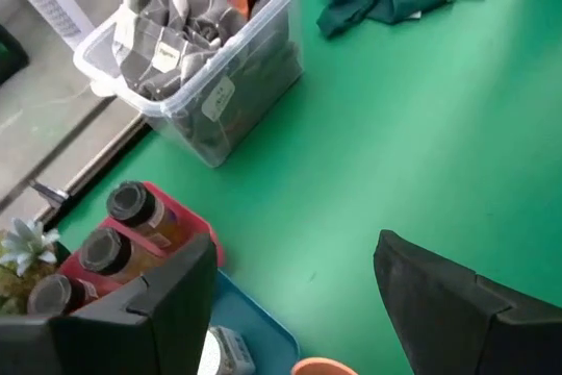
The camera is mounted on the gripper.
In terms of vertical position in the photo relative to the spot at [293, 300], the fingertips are further up.
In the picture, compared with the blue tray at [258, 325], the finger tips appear higher.
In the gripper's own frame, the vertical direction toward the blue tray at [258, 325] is down.
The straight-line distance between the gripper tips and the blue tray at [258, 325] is 10.9 in.
